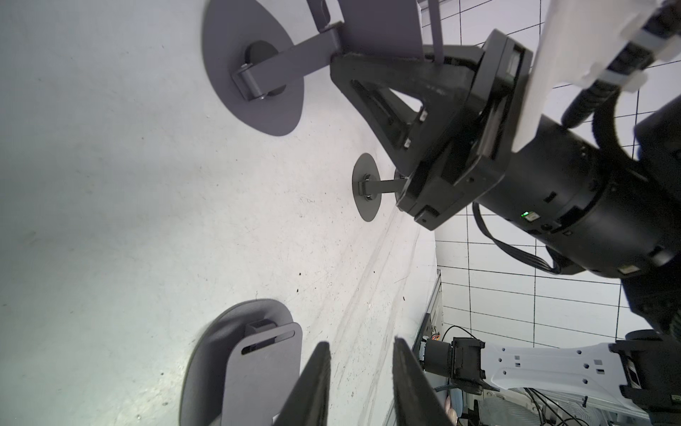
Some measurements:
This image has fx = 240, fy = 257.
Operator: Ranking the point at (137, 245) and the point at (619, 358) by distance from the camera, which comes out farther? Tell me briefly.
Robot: The point at (619, 358), I'd say.
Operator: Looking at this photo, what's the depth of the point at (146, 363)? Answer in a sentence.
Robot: It's about 115 mm away.
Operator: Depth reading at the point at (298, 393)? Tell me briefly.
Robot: Estimated at 65 mm.
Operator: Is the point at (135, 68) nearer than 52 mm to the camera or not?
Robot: No.
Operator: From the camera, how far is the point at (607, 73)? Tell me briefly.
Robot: Somewhere near 92 mm.
